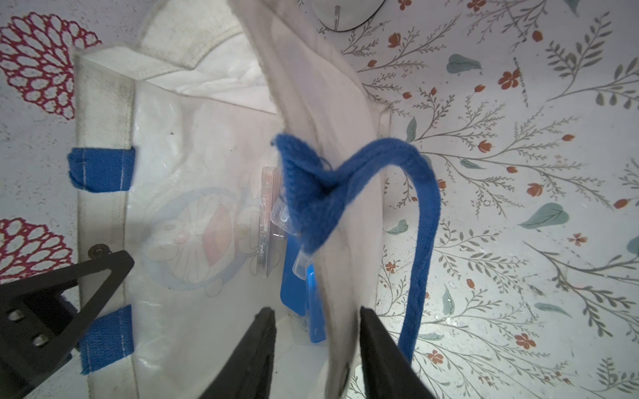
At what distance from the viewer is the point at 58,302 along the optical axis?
16.6 cm

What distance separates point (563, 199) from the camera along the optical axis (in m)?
0.200

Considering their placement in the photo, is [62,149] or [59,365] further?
[62,149]

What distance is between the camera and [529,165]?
211 mm

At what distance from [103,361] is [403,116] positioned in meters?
0.368

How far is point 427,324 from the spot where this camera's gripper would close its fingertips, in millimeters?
233

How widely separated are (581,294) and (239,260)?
0.350m

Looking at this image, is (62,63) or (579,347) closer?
(579,347)

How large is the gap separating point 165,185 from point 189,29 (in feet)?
0.491

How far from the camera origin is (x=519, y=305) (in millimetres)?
220

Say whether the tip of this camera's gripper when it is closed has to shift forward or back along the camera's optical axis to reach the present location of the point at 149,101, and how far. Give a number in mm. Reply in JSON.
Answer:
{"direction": "forward", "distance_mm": 79}

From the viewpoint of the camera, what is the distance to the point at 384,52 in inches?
10.89

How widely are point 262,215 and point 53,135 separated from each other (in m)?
0.457

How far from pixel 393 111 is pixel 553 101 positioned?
0.464 feet

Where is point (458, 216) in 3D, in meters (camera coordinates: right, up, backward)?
(0.154, -0.021, -0.243)

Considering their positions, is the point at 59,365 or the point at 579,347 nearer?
the point at 59,365

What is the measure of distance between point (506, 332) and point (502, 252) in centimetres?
7.6

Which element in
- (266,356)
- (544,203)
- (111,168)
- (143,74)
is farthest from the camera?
(544,203)

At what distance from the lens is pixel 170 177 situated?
21.2 centimetres

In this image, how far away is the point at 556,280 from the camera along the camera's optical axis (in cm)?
20.5

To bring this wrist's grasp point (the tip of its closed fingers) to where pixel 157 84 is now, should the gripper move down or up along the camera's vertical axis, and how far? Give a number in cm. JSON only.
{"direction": "up", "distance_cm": 12.9}

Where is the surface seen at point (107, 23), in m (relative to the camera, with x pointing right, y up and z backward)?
(-0.426, 0.327, -0.453)

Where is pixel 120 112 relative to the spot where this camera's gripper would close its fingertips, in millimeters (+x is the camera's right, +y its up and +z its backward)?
(-145, 108, -69)

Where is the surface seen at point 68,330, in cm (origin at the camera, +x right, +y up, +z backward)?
(-18.0, -9.1, -16.1)

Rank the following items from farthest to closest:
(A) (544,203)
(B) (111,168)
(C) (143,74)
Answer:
(A) (544,203) > (B) (111,168) > (C) (143,74)

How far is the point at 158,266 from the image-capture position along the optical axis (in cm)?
22.4

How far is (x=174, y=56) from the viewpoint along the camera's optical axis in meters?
0.123
